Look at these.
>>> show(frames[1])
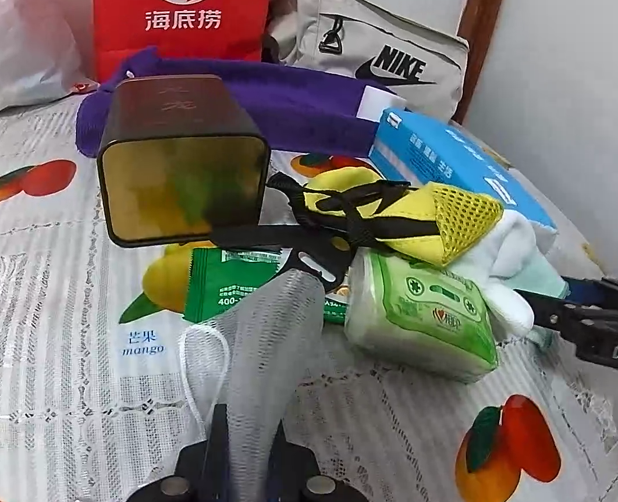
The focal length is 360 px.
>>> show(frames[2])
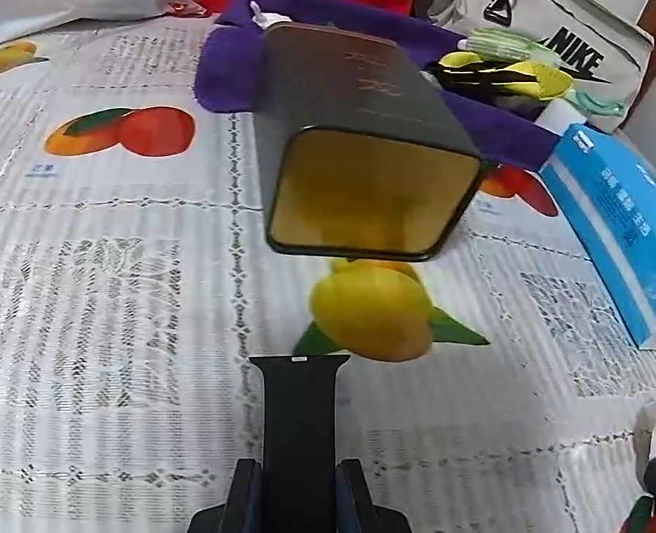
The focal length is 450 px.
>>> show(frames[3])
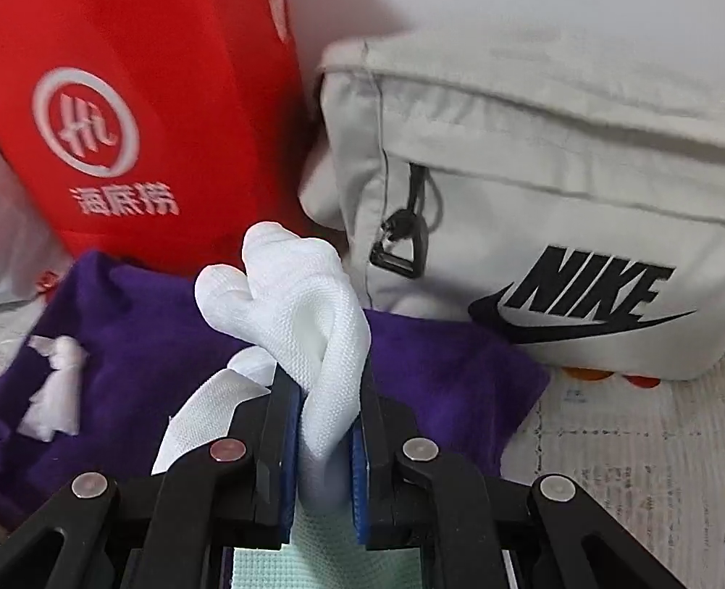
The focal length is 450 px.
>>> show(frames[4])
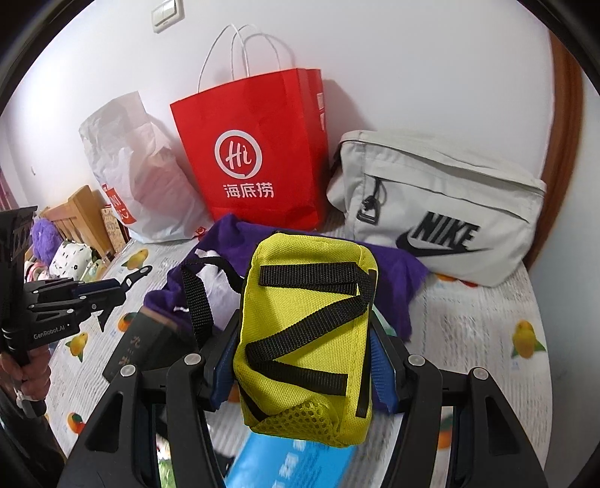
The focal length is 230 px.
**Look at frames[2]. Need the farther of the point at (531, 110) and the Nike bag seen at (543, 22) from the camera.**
Looks like the Nike bag seen at (543, 22).

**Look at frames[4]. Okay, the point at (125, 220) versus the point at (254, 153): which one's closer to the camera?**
the point at (254, 153)

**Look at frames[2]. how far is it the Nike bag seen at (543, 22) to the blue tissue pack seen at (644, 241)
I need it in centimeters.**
That's roughly 34.5 cm.

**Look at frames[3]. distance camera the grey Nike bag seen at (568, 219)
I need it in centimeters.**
20.8 cm.

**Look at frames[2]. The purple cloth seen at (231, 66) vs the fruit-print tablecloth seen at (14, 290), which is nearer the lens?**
Should be the fruit-print tablecloth.

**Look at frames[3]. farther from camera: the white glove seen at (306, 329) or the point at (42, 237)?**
The point at (42, 237) is deeper.

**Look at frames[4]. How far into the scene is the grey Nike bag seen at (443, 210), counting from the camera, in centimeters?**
Looks like 25.4 cm.

